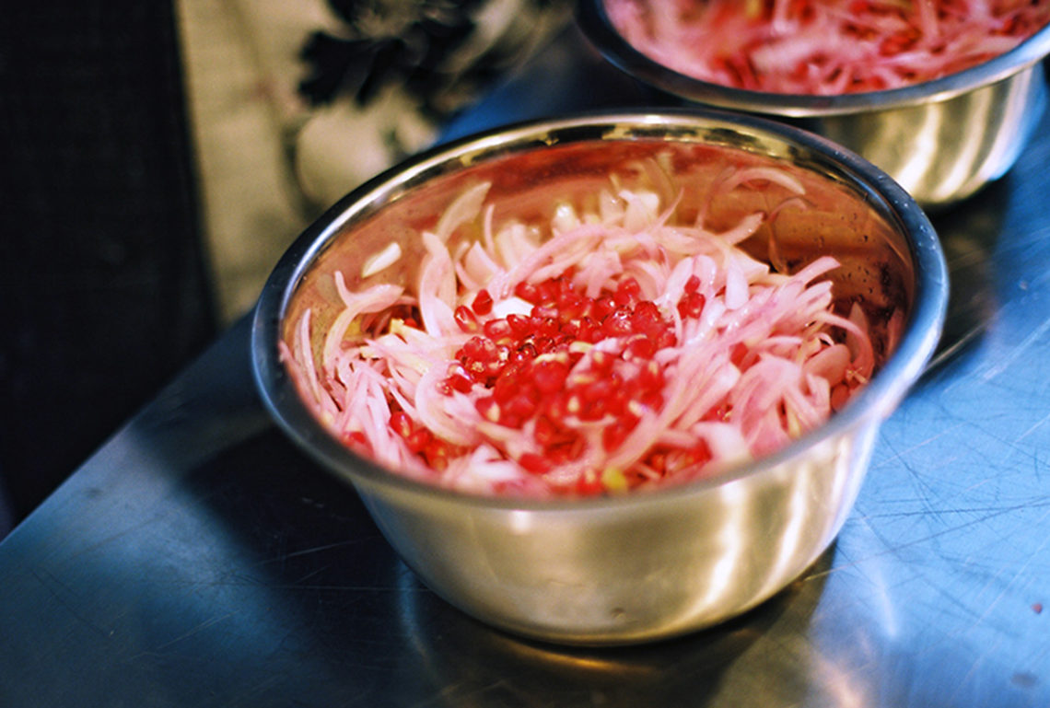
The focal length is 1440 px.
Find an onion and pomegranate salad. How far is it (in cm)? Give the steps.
Position in the image: (584, 347)
Opposite edges: (290, 368), (865, 326)
Size in pixels = √((865 − 290)² + (368 − 326)²) = 577 px
True size ≈ 22.9 cm
Distance = focal length × true size / size in pixels = 1440 × 22.9 / 577 = 57.2 cm
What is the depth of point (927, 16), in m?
0.748
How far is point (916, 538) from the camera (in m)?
0.574
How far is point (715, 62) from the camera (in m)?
0.788
